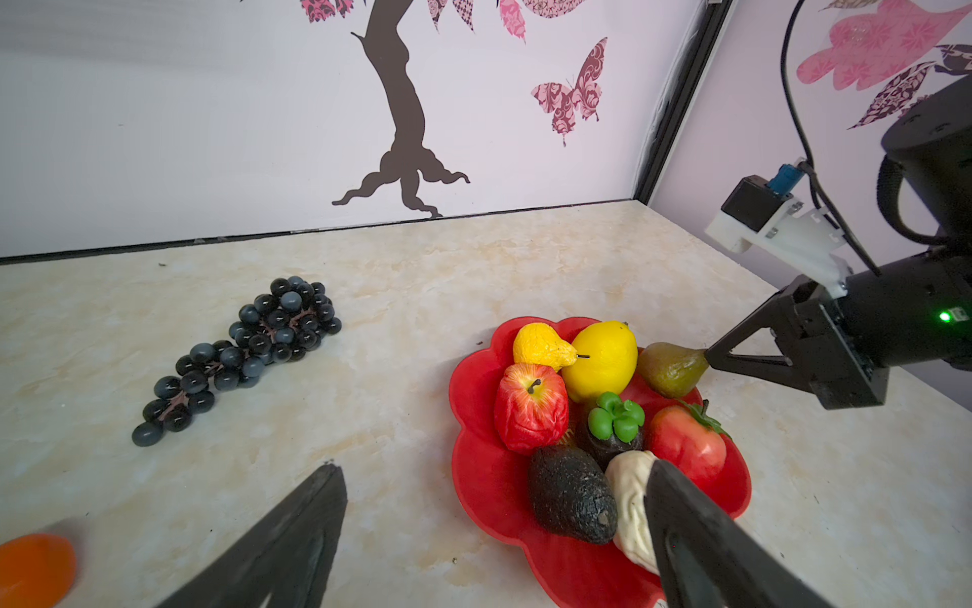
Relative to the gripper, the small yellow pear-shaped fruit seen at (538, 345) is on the right.
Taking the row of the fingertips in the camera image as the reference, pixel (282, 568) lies below it.
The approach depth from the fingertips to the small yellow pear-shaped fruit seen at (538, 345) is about 21.3 cm.
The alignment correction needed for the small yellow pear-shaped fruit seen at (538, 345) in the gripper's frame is 4.7 cm right and 10.7 cm down.
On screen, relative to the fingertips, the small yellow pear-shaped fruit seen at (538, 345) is higher.
